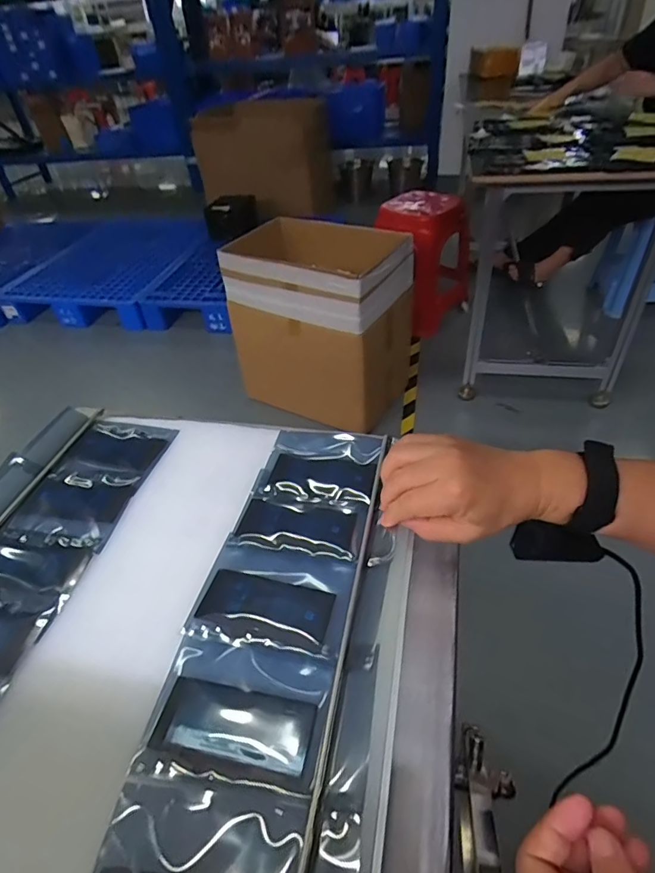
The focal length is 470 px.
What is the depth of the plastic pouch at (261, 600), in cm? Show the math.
Endpoints: (203, 588), (346, 610)
True size ~ 11.3 cm
Size in the image = sqrt((346 - 203)**2 + (610 - 588)**2) = 145 px
Distance = focal length * true size / size in the image = 470 * 11.3 / 145 = 36.6 cm
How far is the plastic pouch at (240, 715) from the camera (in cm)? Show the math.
Endpoints: (160, 705), (320, 737)
True size ~ 10.7 cm
Size in the image = sqrt((320 - 160)**2 + (737 - 705)**2) = 163 px
Distance = focal length * true size / size in the image = 470 * 10.7 / 163 = 30.9 cm
